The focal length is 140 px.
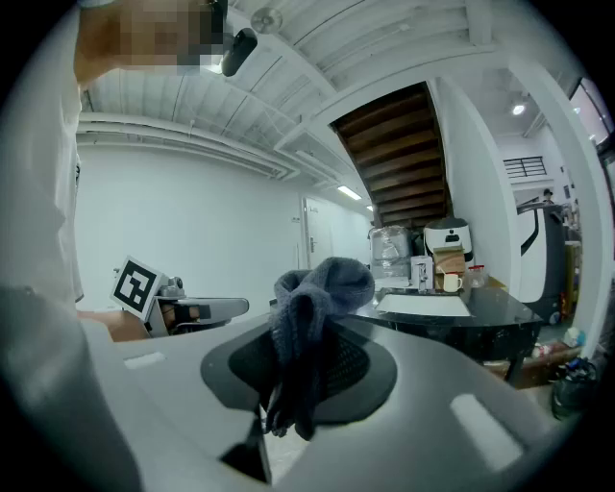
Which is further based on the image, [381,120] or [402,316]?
[381,120]

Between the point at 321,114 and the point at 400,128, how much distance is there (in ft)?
3.18

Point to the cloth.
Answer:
(321,289)

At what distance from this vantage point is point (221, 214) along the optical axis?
1.83 meters

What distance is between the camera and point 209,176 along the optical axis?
171.9 centimetres

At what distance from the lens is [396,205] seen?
91.77 inches

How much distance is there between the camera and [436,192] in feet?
5.99

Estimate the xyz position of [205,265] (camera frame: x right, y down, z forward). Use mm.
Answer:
(-1265, 313, 1616)

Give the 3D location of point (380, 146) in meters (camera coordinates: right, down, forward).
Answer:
(1.032, -1.303, 1.661)

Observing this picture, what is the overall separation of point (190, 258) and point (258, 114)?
1.98 metres

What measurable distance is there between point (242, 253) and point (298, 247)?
1.12 metres

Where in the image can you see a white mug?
[453,283]

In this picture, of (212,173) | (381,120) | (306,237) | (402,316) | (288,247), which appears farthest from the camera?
(306,237)

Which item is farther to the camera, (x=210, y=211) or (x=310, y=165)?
(x=310, y=165)

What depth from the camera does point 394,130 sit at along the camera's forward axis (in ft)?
4.43

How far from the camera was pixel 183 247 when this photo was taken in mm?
1443

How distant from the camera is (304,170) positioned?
8.794ft

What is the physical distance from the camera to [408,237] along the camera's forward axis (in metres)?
1.69

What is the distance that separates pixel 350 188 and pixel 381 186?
127.6 cm
